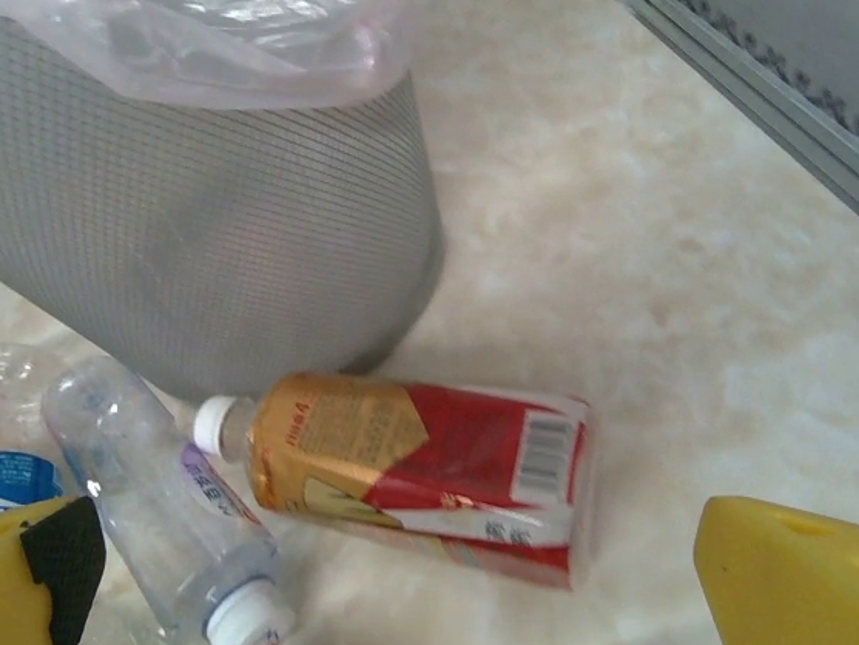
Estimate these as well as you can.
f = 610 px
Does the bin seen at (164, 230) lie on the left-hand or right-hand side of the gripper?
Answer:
left
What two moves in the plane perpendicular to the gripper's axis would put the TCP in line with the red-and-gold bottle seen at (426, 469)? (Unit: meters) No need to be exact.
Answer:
right 0.01 m / down 0.08 m
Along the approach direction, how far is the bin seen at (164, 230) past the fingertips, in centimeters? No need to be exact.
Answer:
14 cm
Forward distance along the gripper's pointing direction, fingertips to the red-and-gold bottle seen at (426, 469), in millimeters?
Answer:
106 mm
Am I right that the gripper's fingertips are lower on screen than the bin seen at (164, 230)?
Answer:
yes
